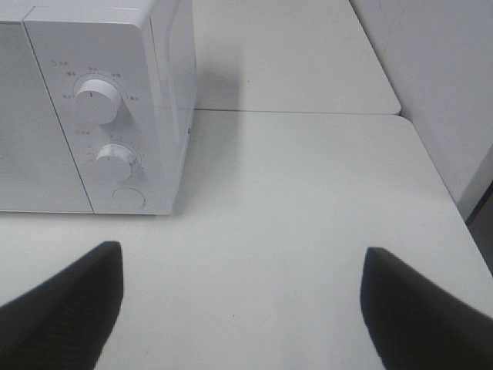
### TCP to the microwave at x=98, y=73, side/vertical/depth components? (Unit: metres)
left: 0.123, up: 0.031 and forward: 0.244

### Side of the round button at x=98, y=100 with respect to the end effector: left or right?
left

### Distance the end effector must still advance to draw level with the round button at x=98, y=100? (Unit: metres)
0.236

